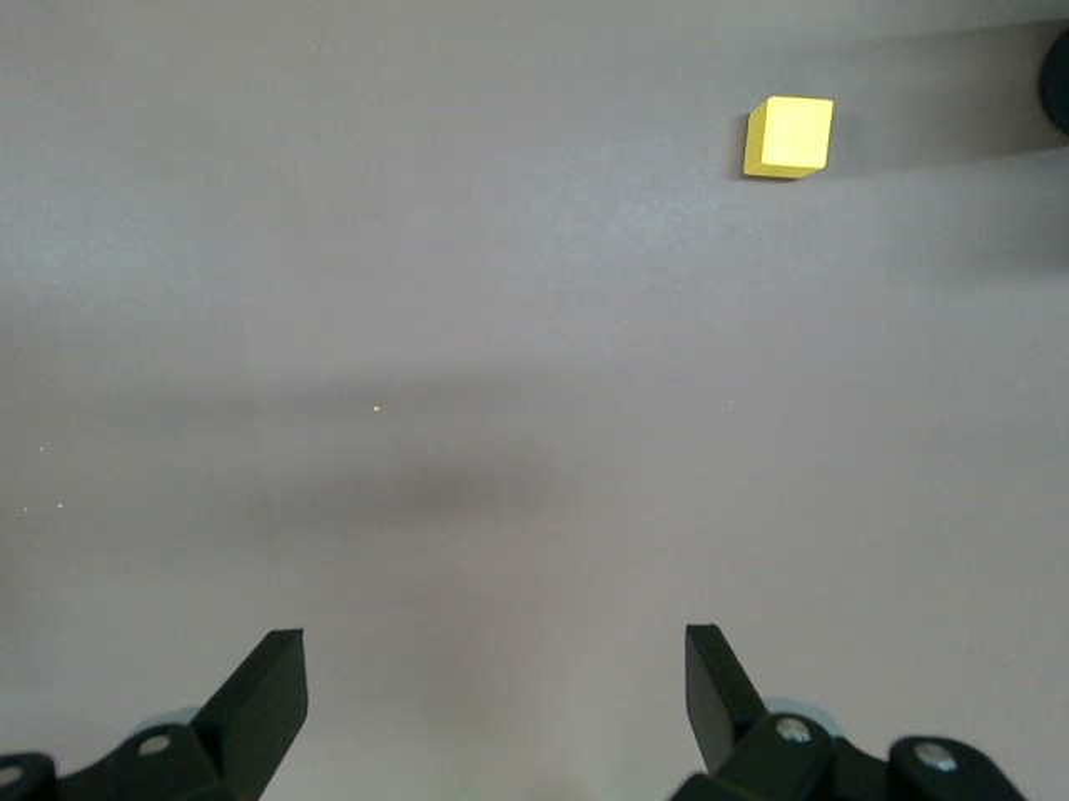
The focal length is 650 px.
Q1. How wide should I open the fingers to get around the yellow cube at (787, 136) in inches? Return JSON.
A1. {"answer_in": 2.3}

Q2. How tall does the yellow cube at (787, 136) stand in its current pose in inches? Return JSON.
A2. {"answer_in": 1.7}

